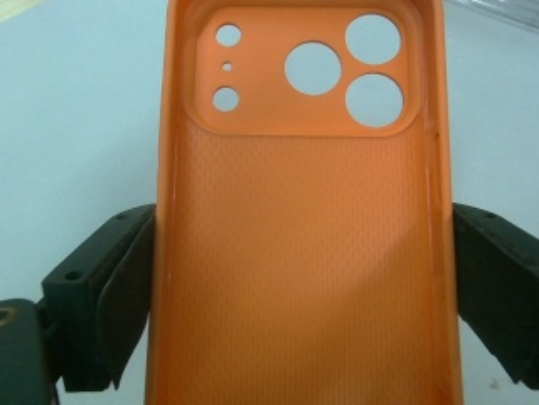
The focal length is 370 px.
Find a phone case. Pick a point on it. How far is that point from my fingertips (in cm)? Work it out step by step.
Where the fingertips would meet: at (296, 226), depth ≈ 11.4 cm
Phone case: at (305, 313), depth ≈ 8.8 cm
Forward = object depth - fingertip depth = 8.8 - 11.4 = -2.6 cm
Right of the fingertips ≈ 0.0 cm
Down from the fingertips ≈ 1.9 cm
Straight-line distance = sqrt(forward^2 + right^2 + down^2) = sqrt((-2.6)^2 + 0.0^2 + 1.9^2) = 3.2 cm
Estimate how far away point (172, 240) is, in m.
0.09
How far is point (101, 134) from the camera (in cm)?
21.4
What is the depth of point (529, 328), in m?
0.06
